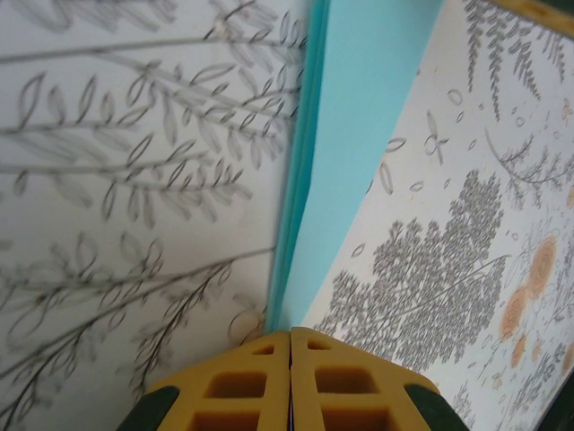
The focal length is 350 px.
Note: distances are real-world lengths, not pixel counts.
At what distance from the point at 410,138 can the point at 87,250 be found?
0.10m

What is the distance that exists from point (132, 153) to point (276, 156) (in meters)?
0.03

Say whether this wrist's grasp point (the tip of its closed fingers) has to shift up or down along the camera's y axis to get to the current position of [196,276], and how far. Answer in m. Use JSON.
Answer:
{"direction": "up", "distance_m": 0.022}

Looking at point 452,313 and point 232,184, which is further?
point 452,313

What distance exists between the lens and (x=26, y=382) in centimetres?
6.0

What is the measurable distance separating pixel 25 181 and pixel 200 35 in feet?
0.13

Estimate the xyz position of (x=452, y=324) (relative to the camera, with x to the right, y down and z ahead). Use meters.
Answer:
(0.076, 0.049, 0.157)

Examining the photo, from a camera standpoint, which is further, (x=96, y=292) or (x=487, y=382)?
(x=487, y=382)

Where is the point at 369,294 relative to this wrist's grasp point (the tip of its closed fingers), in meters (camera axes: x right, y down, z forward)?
(0.026, -0.009, 0.021)

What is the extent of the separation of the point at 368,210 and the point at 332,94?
36 mm

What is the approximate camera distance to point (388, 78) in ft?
0.33

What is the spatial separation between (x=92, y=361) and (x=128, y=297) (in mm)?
13

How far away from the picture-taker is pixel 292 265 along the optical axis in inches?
3.61

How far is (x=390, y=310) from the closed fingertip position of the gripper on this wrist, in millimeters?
47

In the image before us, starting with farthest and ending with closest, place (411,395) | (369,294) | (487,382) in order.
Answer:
1. (487,382)
2. (369,294)
3. (411,395)

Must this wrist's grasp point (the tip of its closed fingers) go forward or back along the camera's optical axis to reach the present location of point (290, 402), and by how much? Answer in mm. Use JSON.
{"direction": "back", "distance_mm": 34}

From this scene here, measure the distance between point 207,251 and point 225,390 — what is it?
0.03 metres

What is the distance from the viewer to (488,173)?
151mm

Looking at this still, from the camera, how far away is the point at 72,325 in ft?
0.21

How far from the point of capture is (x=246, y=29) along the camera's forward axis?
0.07 metres

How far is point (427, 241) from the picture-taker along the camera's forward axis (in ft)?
0.43

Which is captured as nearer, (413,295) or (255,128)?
(255,128)

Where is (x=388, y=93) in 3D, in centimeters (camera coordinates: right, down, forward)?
(3.1, -3.5, 10.2)

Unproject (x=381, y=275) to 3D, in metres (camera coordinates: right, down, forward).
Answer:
(0.033, 0.020, 0.117)

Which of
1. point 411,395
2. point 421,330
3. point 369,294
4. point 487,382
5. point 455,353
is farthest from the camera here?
point 487,382

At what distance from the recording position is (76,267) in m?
0.06

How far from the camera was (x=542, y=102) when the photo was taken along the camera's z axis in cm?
17.2
